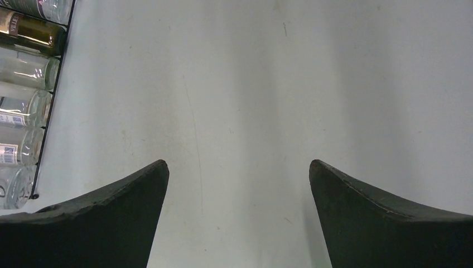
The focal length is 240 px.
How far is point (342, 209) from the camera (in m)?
0.099
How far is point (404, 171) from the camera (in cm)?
31.9
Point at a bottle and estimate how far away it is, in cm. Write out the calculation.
Location: (27, 32)
Endpoints: (26, 47), (34, 18)
Span in the image = sqrt((34 - 26)^2 + (47 - 18)^2) = 30 px
Actual span: about 6.7 cm
Depth = focal length * actual span / span in the image = 240 * 6.7 / 30 = 53.6 cm
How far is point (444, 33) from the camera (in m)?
0.321
